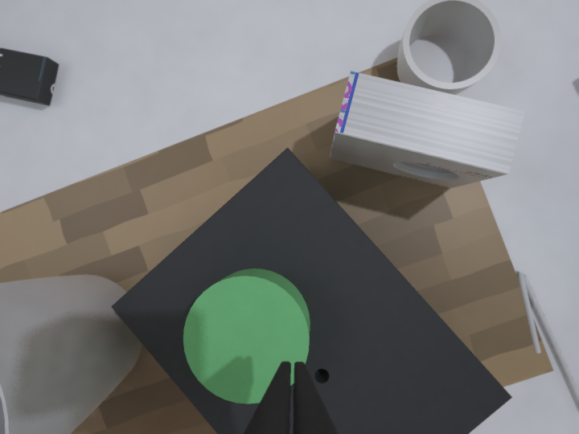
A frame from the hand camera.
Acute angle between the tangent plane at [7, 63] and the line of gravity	90 degrees
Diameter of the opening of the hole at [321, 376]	0.007 m
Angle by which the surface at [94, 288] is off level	85 degrees
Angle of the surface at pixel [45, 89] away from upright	0 degrees
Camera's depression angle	86 degrees
